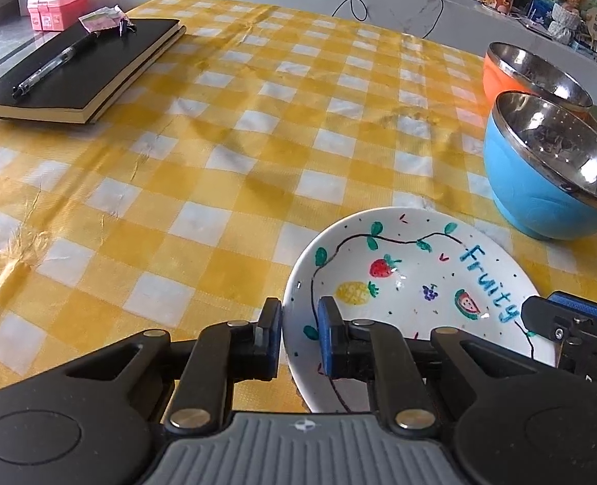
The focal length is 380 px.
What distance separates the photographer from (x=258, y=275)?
0.642 ft

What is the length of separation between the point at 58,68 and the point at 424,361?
35.6 centimetres

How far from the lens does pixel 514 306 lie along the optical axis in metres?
0.18

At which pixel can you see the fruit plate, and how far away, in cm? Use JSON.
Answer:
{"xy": [405, 274], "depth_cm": 19.0}

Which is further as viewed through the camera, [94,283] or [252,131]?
[252,131]

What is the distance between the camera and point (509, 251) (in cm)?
23.0

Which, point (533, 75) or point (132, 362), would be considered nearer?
point (132, 362)

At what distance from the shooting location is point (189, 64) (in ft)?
1.10

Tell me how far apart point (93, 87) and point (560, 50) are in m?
1.68

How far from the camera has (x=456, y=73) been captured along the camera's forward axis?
0.41 metres

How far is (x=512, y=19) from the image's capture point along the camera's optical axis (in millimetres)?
1195

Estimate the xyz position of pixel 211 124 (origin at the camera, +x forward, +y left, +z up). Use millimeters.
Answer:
(273, 66, 88)

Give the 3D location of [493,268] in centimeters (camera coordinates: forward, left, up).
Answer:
(19.5, -10.9, -1.6)

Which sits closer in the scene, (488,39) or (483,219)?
(483,219)

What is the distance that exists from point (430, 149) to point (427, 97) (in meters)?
0.10

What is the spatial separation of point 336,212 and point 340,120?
106mm

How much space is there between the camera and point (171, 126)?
10.44 inches

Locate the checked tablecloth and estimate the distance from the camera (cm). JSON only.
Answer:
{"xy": [148, 181], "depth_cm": 22.8}

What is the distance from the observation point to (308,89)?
1.069 feet
